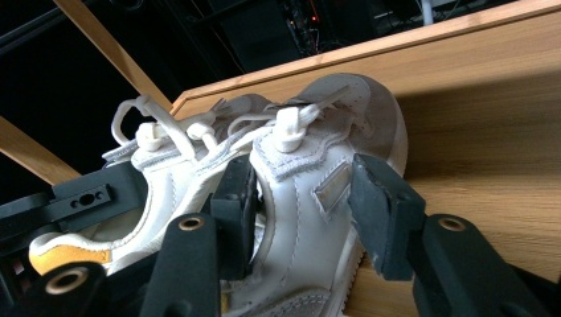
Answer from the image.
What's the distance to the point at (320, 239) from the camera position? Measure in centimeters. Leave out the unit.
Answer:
9.1
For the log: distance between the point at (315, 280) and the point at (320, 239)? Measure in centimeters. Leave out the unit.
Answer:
1.2
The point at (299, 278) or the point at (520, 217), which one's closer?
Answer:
point at (299, 278)
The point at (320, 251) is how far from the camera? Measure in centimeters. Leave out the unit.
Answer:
9.0
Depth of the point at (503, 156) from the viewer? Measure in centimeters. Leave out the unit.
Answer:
13.1
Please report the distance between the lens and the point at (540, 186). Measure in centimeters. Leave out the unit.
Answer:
11.6
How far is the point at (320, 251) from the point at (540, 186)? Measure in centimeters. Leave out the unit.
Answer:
9.8
